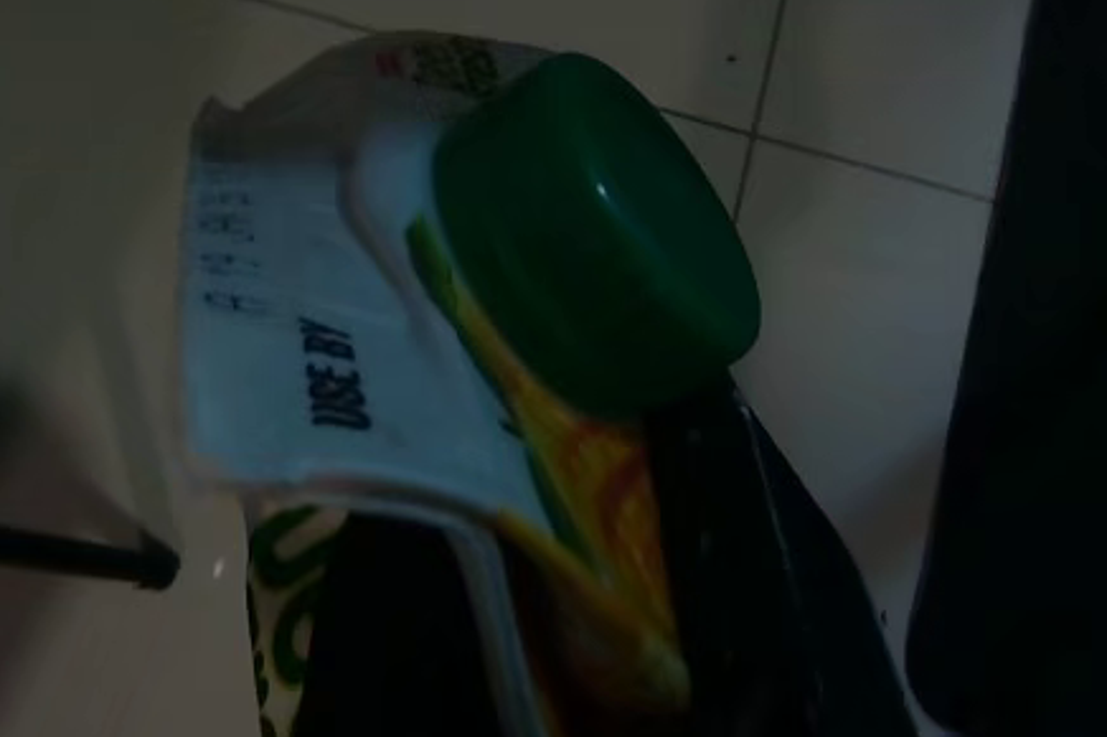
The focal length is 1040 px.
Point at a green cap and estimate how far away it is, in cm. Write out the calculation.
Location: (592, 232)
Endpoints: (497, 92), (692, 392)
Span in the image = √((692 − 497)² + (392 − 92)²) = 358 px
Physical span ≈ 2.5 cm
Distance = focal length × physical span ÷ span in the image = 1040 × 2.5 ÷ 358 = 7.3 cm
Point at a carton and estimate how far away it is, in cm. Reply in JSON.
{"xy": [450, 400], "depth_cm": 6.3}
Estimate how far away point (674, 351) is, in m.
0.07
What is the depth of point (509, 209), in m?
0.07
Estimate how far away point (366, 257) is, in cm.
6.9
